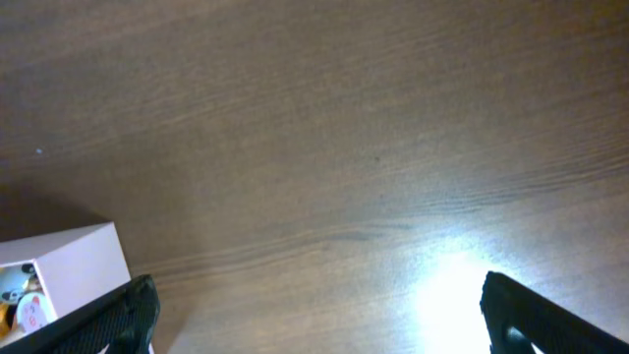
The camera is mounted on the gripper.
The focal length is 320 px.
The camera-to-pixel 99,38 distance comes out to 32.8 centimetres.
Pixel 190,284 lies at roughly 36.2 centimetres from the camera.
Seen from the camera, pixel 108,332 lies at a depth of 7.3 centimetres.
